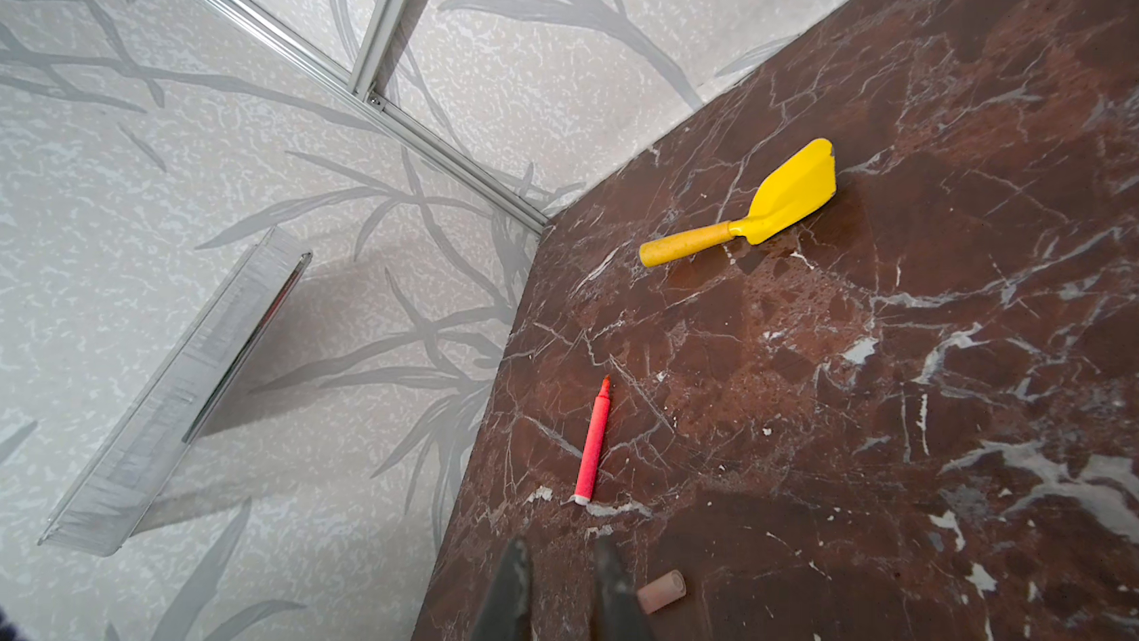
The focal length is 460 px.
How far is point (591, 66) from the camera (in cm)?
64.6
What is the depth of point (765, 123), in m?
0.481
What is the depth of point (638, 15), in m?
0.575
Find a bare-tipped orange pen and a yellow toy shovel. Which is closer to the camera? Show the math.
Bare-tipped orange pen: at (583, 493), depth ≈ 43.3 cm
Yellow toy shovel: at (795, 190), depth ≈ 38.0 cm
Depths: 38.0 < 43.3
Closer: yellow toy shovel
